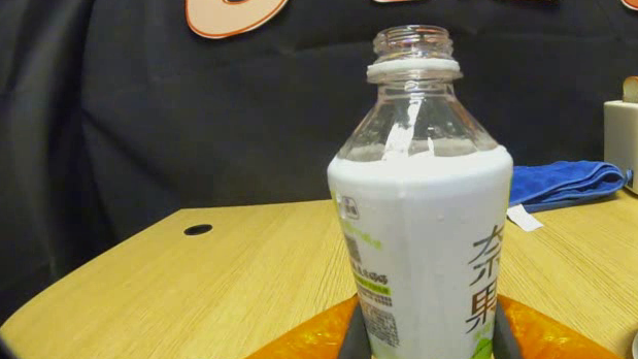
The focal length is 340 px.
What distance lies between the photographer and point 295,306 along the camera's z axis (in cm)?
29.4

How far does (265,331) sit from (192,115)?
1.813 feet

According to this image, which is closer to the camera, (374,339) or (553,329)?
(553,329)

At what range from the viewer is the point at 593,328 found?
15.4 centimetres

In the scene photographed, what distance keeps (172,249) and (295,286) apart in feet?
0.893

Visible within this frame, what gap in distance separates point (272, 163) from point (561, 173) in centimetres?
54.2

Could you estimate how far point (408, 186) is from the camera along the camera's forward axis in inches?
3.05

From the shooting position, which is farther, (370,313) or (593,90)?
(593,90)

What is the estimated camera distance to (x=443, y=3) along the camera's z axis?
478 millimetres

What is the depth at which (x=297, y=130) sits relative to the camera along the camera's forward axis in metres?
0.630

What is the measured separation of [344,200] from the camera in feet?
0.303

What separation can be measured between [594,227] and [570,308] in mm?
195

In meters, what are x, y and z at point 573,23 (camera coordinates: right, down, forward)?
(0.449, -0.336, 0.409)

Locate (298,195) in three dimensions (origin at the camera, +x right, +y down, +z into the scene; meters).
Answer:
(-0.044, 0.037, 0.679)

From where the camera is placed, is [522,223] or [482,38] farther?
[482,38]

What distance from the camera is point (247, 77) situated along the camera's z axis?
0.616 meters

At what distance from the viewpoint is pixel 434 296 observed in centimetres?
8.7

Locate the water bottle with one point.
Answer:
[424,263]
